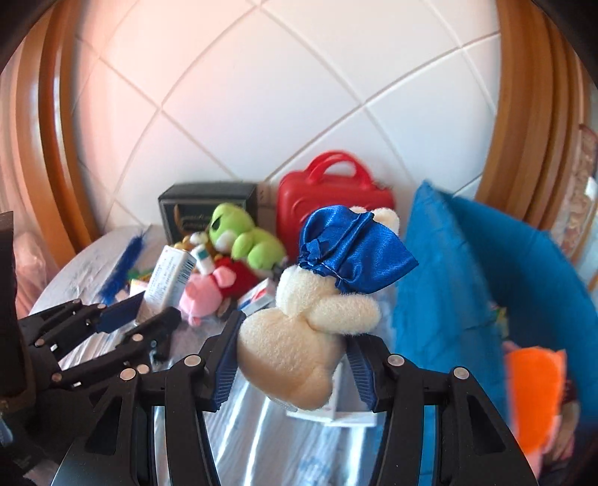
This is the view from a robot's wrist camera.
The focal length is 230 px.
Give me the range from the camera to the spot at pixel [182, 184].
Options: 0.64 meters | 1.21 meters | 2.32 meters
0.64 meters
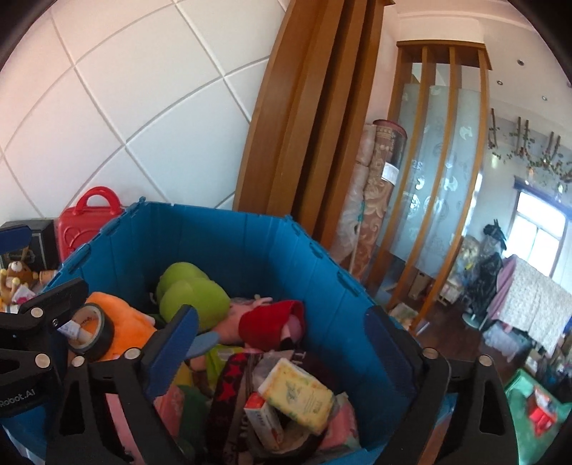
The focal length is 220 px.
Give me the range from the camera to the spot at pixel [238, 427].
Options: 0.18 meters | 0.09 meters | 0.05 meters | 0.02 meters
0.18 meters
